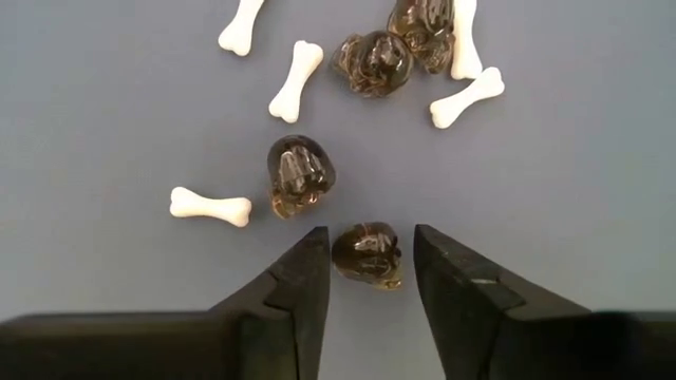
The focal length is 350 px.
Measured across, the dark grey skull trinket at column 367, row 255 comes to 2 centimeters.
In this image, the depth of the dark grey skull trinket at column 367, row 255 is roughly 10 centimeters.
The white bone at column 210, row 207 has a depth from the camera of 11 centimeters.
